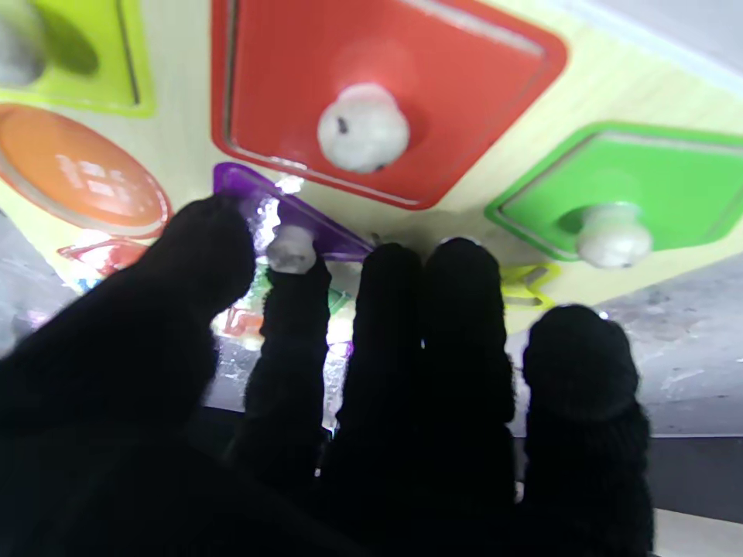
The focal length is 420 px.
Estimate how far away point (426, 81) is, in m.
0.067
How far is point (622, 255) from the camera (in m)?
0.086
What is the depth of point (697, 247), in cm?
9.8
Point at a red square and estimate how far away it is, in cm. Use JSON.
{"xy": [384, 101], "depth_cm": 6.8}
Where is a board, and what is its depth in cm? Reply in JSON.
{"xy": [182, 93], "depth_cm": 7.7}
